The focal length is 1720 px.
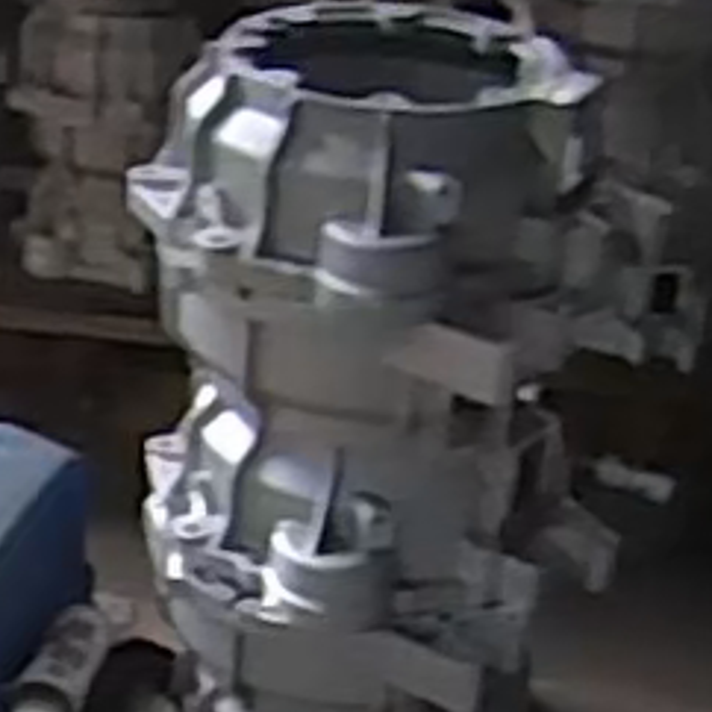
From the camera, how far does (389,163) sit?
1.215 metres

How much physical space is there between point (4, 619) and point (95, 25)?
1327mm

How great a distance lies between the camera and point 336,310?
1.239 meters

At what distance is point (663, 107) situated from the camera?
2.500 meters

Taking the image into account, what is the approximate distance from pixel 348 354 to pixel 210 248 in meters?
0.127

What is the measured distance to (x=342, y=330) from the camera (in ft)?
4.094

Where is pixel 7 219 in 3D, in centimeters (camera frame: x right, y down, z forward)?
(-58.1, -22.8, 287.5)

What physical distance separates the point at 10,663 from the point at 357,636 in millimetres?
351

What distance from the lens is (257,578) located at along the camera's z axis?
135.6 centimetres

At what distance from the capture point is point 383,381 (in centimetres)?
126.7

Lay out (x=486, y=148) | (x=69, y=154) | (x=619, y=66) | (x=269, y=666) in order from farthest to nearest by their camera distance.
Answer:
1. (x=69, y=154)
2. (x=619, y=66)
3. (x=269, y=666)
4. (x=486, y=148)

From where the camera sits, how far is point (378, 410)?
1.288 m

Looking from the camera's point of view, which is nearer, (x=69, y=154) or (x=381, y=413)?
(x=381, y=413)

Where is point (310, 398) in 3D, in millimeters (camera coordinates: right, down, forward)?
(-34, 32, 1295)

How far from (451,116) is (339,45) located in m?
0.242

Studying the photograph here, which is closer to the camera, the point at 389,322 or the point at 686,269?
the point at 389,322

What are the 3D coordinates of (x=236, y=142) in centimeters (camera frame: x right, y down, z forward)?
(-8.7, -15.4, 127.2)

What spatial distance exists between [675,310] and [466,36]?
53.32 inches

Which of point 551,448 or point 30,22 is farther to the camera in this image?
point 30,22

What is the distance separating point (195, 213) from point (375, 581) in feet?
1.027

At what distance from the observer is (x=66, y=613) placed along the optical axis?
1609 millimetres

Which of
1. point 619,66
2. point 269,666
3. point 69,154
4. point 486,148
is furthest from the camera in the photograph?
point 69,154

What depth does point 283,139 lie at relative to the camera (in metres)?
1.228
